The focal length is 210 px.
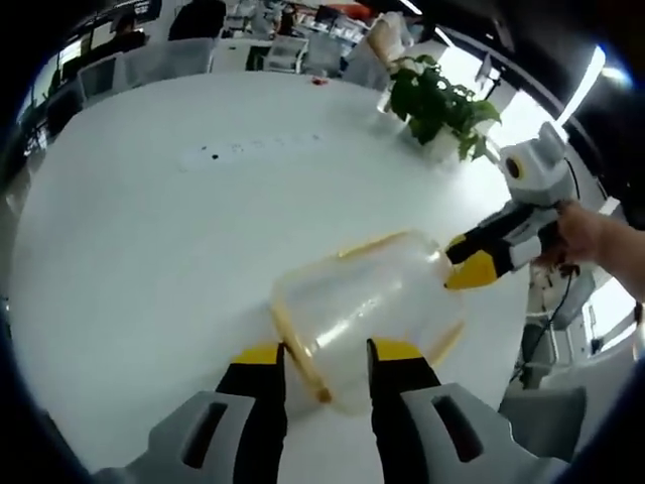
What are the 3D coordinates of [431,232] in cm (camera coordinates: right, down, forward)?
(18.0, -1.8, 34.2)

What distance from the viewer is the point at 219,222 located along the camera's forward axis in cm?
21.6

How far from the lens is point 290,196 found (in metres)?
0.27

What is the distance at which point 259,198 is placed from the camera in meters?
0.25

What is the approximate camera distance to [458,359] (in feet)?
0.70

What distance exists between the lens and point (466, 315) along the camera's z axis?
263mm

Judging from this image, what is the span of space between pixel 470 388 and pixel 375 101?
103.8 cm

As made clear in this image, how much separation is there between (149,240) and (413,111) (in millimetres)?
639

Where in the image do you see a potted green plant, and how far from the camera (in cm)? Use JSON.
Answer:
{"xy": [443, 106], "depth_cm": 39.5}

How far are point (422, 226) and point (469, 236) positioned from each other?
0.14 m

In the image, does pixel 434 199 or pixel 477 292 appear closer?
pixel 477 292

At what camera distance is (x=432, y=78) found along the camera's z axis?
0.38 m

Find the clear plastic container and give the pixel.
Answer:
[368,297]

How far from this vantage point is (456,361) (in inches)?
8.36

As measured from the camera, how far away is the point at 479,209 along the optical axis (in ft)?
1.68

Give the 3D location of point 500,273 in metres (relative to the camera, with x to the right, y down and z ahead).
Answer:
(0.144, 0.026, 0.135)

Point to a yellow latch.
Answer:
(302, 358)

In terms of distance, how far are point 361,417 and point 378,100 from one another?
43.86 inches

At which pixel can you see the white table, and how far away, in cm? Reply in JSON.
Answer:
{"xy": [151, 252], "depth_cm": 16.6}

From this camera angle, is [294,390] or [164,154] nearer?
[294,390]

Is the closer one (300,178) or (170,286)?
(170,286)
